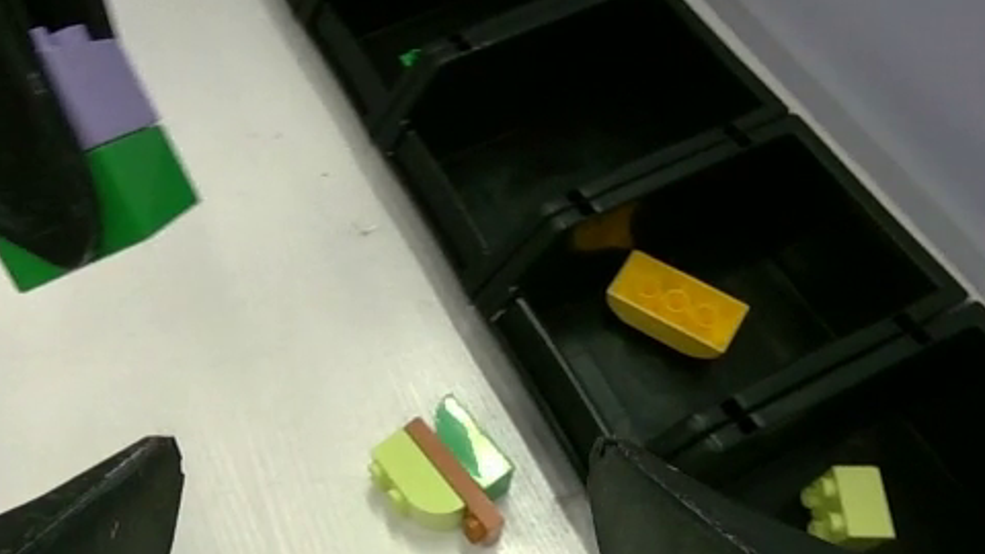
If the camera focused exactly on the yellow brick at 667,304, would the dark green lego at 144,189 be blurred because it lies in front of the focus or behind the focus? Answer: in front of the focus
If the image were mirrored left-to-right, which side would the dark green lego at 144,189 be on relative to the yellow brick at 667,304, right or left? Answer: right
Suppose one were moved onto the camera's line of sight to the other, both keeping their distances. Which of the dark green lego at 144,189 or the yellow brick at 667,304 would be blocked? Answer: the yellow brick
